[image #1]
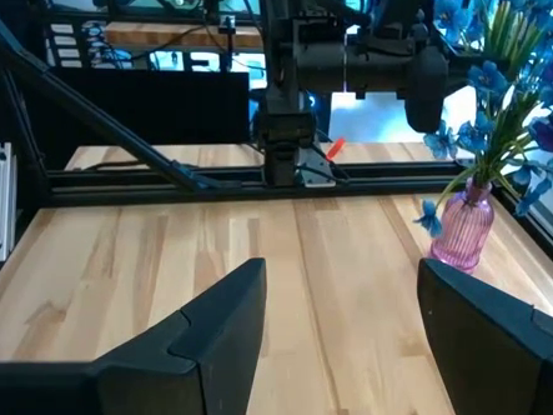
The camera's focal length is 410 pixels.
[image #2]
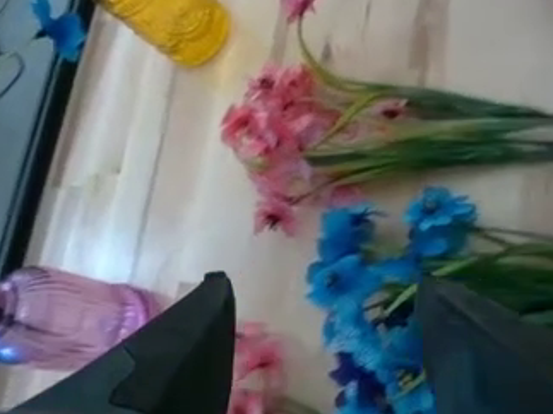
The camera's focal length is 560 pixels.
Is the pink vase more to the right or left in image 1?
Right
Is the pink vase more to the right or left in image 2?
Left
